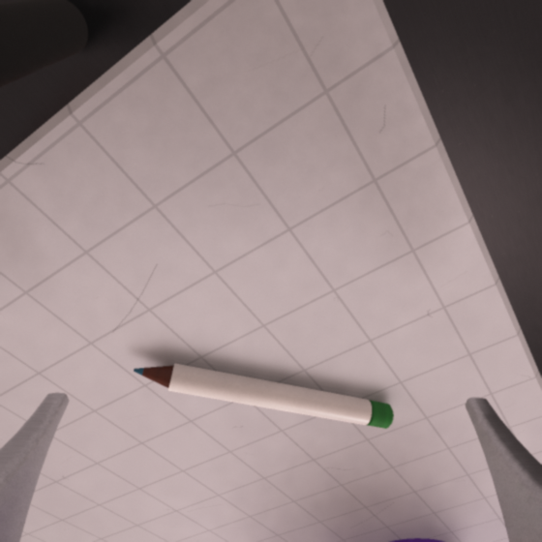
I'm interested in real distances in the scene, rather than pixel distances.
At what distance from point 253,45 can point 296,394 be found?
0.106 m

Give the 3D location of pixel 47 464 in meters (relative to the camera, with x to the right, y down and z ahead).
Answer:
(-0.093, 0.081, 0.176)

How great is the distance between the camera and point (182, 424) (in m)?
0.162

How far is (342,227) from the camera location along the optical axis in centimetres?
11.4

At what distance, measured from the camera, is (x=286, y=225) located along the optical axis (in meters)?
0.113

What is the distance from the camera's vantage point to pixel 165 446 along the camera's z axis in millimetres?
171

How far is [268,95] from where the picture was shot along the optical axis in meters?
0.094

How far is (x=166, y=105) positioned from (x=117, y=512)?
7.58 inches

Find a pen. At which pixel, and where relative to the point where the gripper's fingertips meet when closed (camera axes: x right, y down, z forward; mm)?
(269, 394), offset (0, 7, 30)

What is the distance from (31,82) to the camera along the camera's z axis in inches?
31.55

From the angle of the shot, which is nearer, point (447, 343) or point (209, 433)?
point (447, 343)

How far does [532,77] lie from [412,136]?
36.36 inches

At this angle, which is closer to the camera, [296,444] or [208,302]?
[208,302]

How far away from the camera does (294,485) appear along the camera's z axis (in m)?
0.190

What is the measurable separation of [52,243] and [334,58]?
0.086m

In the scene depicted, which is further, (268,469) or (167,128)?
(268,469)

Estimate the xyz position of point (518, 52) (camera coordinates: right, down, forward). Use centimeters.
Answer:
(46.3, -40.9, 78.9)

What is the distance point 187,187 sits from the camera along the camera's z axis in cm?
10.6
